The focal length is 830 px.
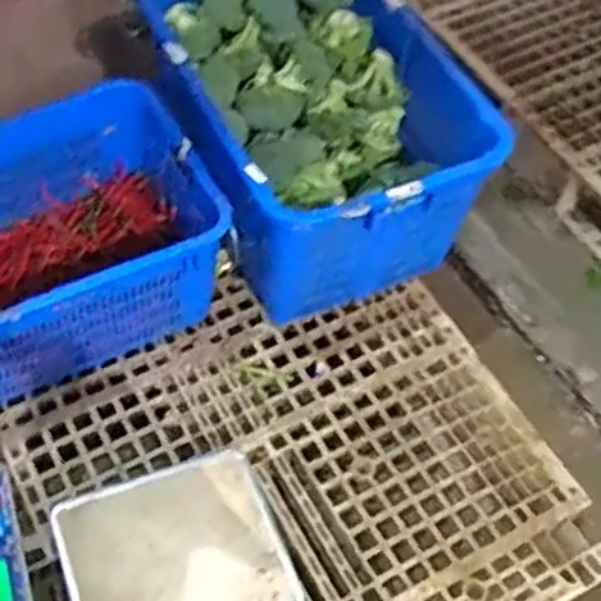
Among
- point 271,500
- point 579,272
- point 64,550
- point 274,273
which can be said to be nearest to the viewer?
point 64,550

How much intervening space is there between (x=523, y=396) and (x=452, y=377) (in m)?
0.234

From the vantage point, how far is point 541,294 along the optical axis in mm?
1822

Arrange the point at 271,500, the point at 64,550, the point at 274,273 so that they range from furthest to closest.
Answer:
the point at 274,273 > the point at 271,500 > the point at 64,550

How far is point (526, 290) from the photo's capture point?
1.829 meters

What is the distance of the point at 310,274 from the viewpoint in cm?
152.2

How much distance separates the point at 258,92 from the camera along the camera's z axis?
1.590 m

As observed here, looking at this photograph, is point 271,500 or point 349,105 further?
point 349,105

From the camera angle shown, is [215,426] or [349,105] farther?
[349,105]

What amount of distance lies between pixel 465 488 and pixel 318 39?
0.902m

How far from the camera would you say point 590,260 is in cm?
186.0

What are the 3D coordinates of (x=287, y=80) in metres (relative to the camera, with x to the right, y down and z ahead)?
(-0.026, -0.408, 1.574)

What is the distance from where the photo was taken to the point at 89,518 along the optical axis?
128.3 centimetres

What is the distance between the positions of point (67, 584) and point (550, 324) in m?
1.118

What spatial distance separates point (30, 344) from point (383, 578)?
2.310 ft

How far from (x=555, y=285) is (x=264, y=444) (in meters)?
0.770

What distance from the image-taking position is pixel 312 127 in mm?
1650

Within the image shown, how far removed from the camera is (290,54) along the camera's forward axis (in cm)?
160.5

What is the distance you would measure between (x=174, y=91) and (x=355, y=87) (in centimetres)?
37.2

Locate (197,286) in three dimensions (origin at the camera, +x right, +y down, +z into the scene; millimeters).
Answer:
(-185, -24, 1475)

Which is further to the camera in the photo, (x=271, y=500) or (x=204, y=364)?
(x=204, y=364)

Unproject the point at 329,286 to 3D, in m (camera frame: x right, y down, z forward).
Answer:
(0.054, -0.025, 1.582)

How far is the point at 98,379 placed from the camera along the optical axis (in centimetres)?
150.3
